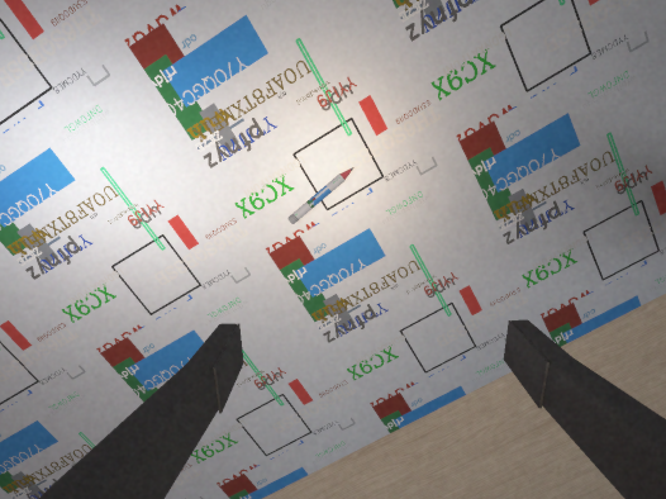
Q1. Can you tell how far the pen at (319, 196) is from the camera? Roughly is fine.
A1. 392 mm.

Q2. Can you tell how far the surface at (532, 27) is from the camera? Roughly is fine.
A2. 361 mm.

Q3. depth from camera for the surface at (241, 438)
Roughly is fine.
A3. 478 mm.

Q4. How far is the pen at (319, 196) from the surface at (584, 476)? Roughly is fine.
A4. 1750 mm.

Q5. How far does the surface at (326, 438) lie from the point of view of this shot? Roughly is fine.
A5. 479 mm.

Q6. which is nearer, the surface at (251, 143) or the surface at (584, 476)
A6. The surface at (251, 143).

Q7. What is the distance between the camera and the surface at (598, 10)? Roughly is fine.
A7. 357 mm.

